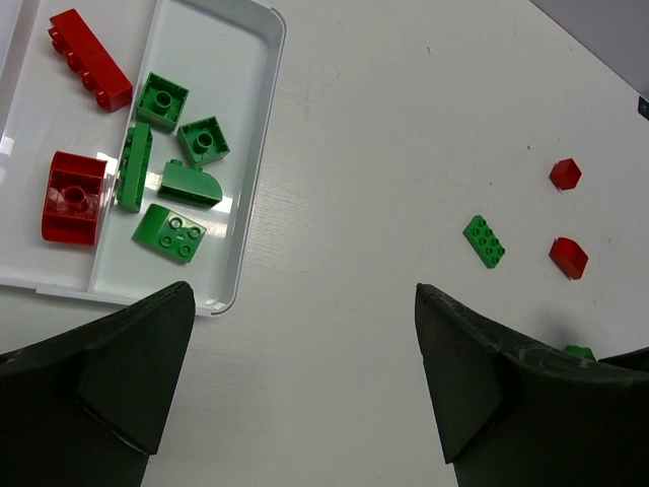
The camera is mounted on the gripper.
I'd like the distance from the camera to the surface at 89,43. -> I'd say 28.4 centimetres.
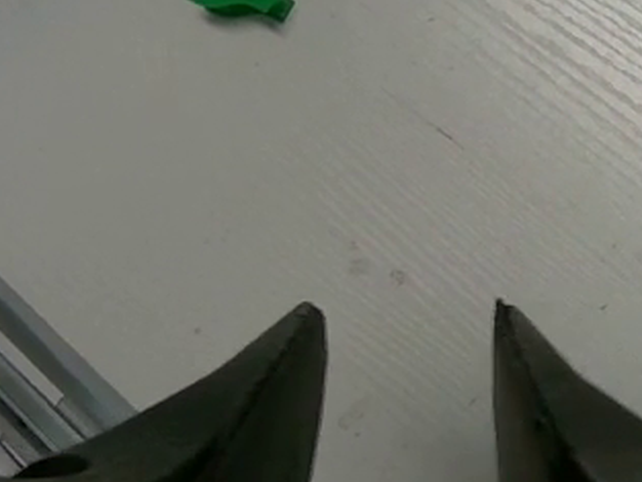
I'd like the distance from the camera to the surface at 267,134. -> I'd say 30.4 centimetres.
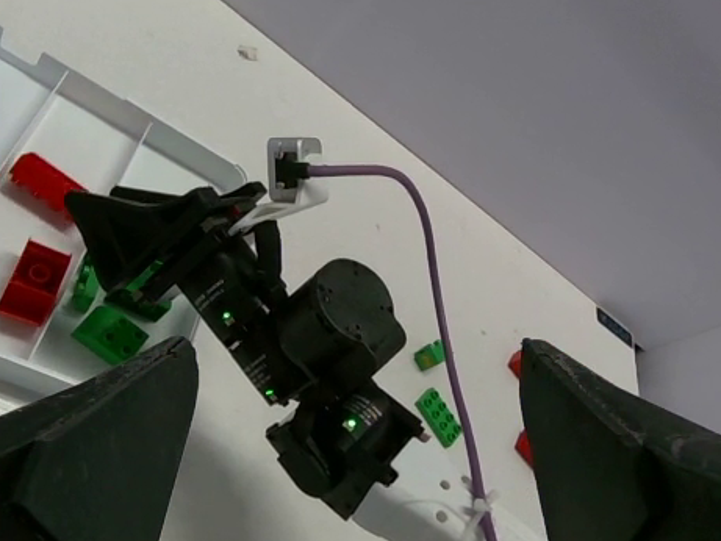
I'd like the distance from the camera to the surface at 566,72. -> I'd say 75.3 centimetres.
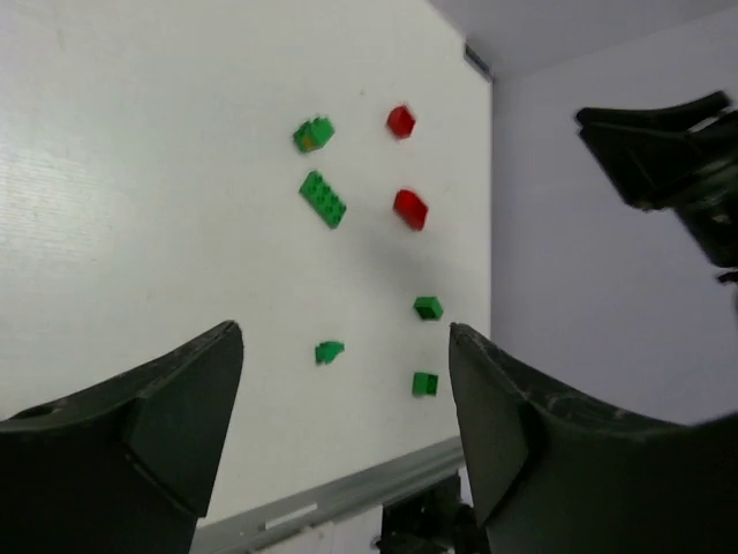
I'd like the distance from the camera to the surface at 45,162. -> I'd say 31.4 centimetres.
